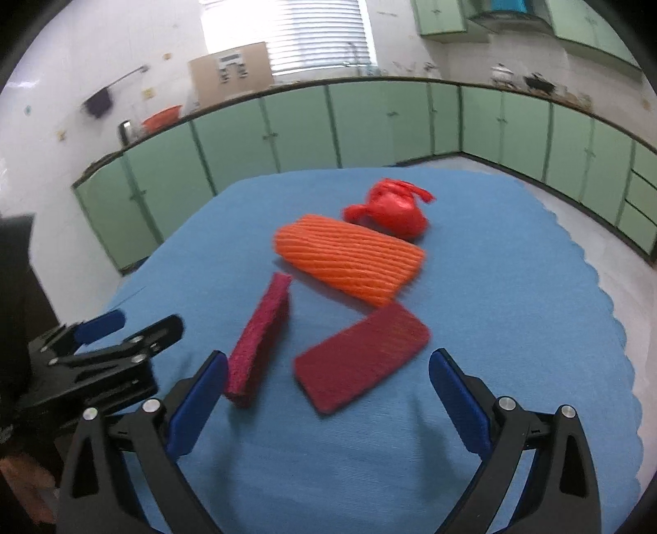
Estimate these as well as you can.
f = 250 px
<question>Give me the depth of the orange ribbed foam sleeve seen at (351, 263). Give it in centimetres.</question>
<answer>about 18.9 cm</answer>
<question>Of the surface at (392, 377) and the knotted red plastic bag seen at (392, 212), which lies nearer to the camera?</question>
<answer>the surface at (392, 377)</answer>
<question>how far away is the surface at (140, 335) from the camera in this shot
Give it in centimetres.</question>
<answer>about 11.6 cm</answer>
<question>How much distance separates the camera from the blue cloth seen at (534, 288)? Give it in centimetres.</question>
<answer>about 16.2 cm</answer>
<question>Determine the distance from the orange ribbed foam sleeve seen at (351, 263) to the blue cloth seen at (534, 288). Give it in centimetres.</question>
<answer>about 16.0 cm</answer>
<question>Find the distance between the surface at (115, 220) and the camera. Give it in centimetres.</question>
<answer>about 111.1 cm</answer>
<question>If I'm looking through this camera, how far away is the surface at (407, 107)? Give it in centimetres.</question>
<answer>about 158.5 cm</answer>
<question>Please identify which of the surface at (332, 230) and the surface at (290, 466) is nearest the camera.</question>
<answer>the surface at (290, 466)</answer>
